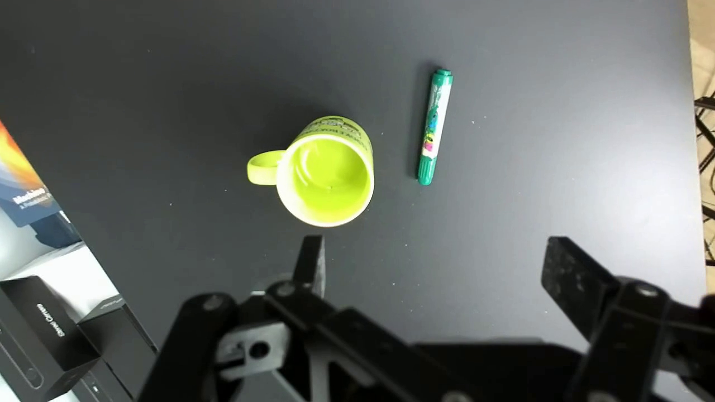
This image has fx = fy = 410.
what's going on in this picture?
a robot gripper is over a dark tabletop with a yellow-green mug and a green and white marker on it, and some boxes off to the left.
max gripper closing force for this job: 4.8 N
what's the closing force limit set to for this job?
the closing force limit is 4.8 N.
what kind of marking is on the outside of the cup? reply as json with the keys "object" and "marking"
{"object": "cup", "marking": "printed dark lettering"}
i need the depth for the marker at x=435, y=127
It's roughly 16.3 inches from the lens.
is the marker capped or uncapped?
the marker has its cap on.
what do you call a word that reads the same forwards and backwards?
a palindrome
